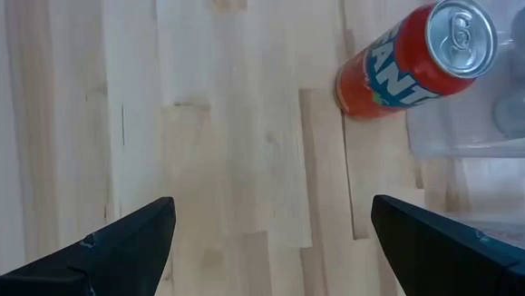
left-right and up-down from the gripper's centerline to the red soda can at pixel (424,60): right: 10.0 centimetres and up: 5.1 centimetres
